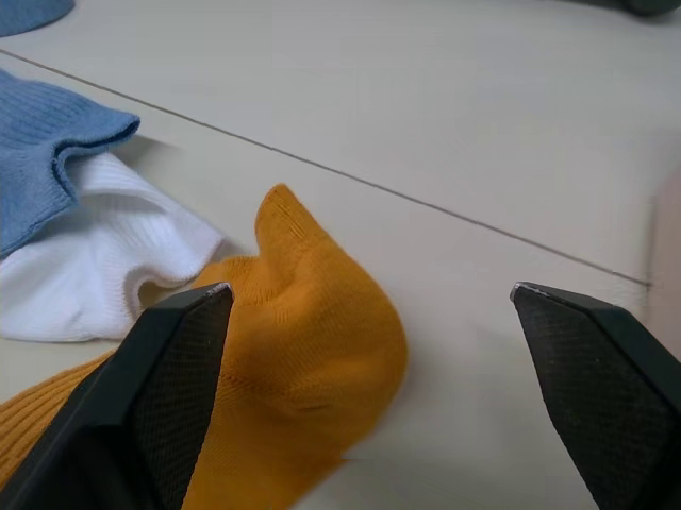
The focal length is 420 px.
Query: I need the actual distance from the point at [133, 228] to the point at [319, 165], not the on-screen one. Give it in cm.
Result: Around 8.5 cm.
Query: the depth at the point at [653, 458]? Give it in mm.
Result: I'd say 60 mm.
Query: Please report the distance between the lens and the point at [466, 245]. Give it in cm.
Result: 17.0 cm.
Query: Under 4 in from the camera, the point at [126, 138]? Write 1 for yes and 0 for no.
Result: 0
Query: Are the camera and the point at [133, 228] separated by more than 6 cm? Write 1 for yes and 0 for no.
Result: 1
